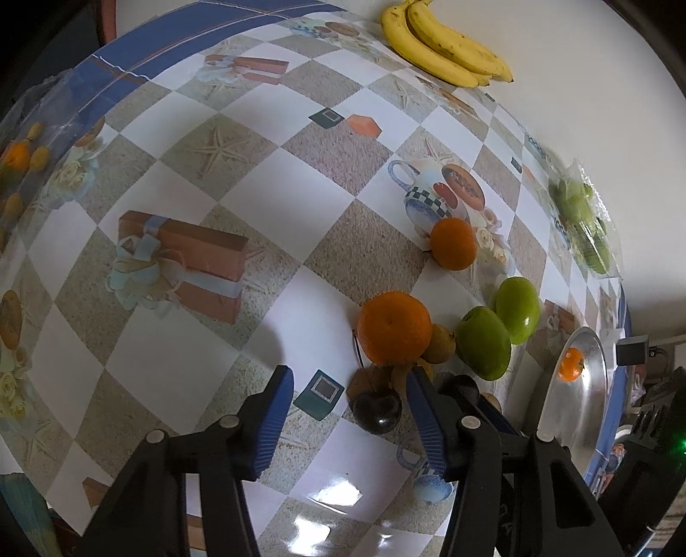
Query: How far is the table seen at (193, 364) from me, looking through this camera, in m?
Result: 0.122 m
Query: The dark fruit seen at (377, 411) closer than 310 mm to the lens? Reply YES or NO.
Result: YES
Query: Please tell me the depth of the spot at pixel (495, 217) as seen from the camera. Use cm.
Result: 21.6 cm
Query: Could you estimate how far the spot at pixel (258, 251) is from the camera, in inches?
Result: 5.7 in
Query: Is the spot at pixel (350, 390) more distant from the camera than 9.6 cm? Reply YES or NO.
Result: YES
